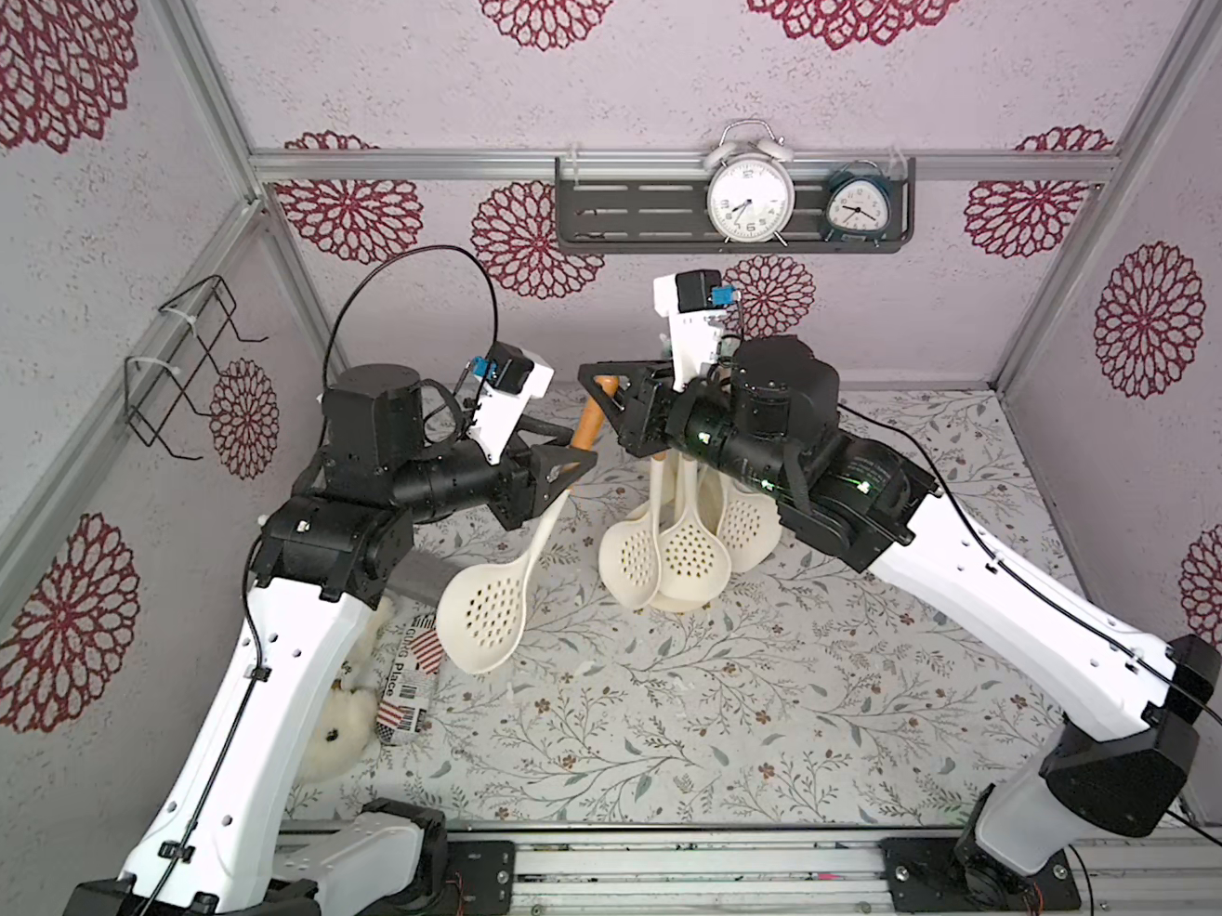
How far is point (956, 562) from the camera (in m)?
0.45
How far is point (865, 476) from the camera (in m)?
0.47
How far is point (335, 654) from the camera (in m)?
0.45
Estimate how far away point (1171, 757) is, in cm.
39.6
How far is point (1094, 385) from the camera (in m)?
1.03
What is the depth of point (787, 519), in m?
0.49
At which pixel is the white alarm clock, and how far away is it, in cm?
(752, 192), 88.7 cm
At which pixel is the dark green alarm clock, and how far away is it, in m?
(860, 207), 0.915 m
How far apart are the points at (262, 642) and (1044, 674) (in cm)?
49.9
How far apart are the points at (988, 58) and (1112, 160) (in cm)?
24.5
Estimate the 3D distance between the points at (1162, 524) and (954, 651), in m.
0.32
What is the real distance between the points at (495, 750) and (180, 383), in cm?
56.3
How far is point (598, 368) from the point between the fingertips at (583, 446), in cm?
9.7
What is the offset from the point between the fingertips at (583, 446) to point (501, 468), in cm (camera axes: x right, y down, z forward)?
-5.9, 1.9, -8.6
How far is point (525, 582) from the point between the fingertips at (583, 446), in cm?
15.7
